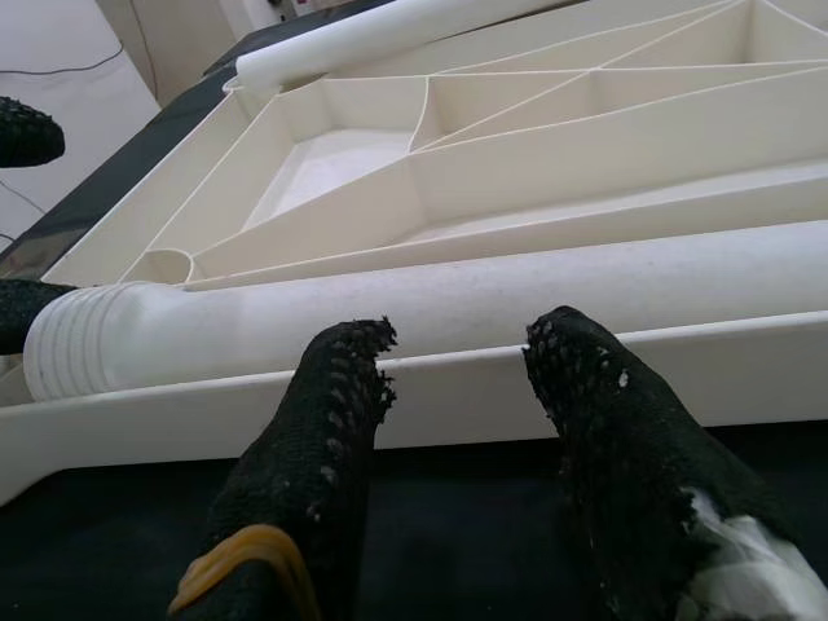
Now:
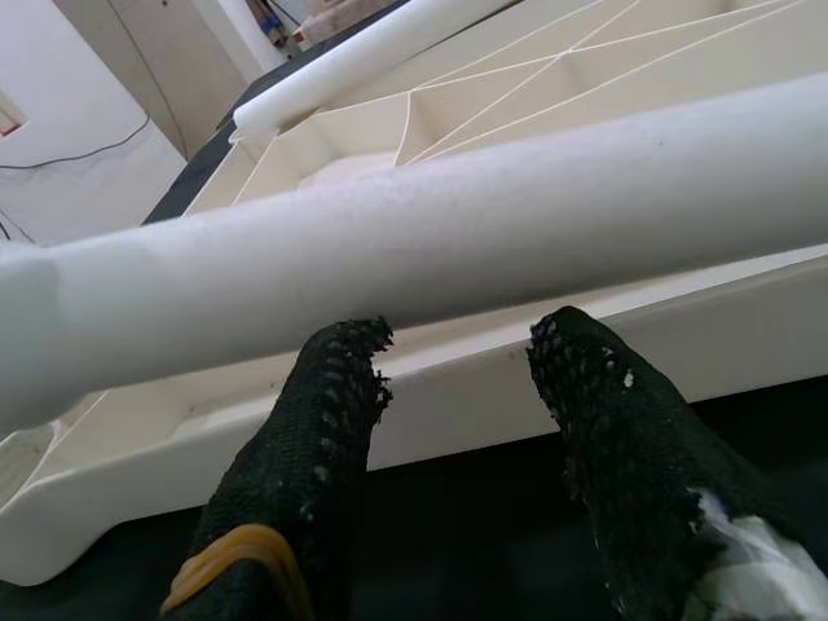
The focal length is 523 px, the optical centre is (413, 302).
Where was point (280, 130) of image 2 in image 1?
[282, 88]
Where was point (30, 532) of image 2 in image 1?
out of view
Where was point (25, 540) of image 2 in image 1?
out of view
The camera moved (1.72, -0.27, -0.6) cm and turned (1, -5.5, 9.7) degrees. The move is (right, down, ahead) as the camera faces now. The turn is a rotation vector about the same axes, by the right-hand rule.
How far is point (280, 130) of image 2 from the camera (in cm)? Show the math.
Match in image 1: (282, 88)
Lens distortion: small
Corrected for the turn = (282, 88) rotated by (-1, 5.5, -9.7) degrees = (303, 123)
Disparity in x = 303 - 280 = 23 px
Pixels from centre = 303 - 413 = -110 px
Depth = (focal length * move right - pixels from centre * move ahead) / disparity = (523 * 1.72 - (-110) * (-0.6)) / 23 = (899.56 - 66) / 23 = 833.56 / 23 = 36.2 cm
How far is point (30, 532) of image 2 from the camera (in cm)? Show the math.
Match in image 1: out of view, so can't triangulate
Estimated depth ≈ 17.4 cm
